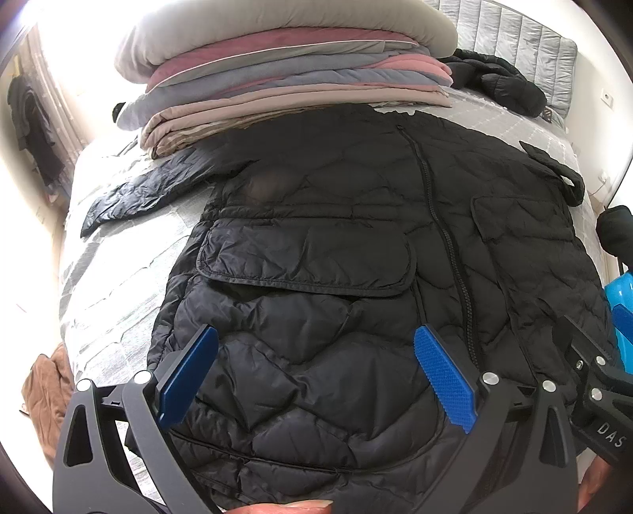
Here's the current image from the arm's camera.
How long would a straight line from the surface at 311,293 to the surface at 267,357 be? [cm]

~6.6 centimeters

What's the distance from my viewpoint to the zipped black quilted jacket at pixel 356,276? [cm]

21.1 centimeters.

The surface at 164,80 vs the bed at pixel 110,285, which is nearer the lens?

The bed at pixel 110,285, it seems.

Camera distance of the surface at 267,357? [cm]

The depth is 17.4 centimeters.

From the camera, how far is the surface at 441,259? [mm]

237 millimeters, roughly.

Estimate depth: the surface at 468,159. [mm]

Approximately 329 millimeters.

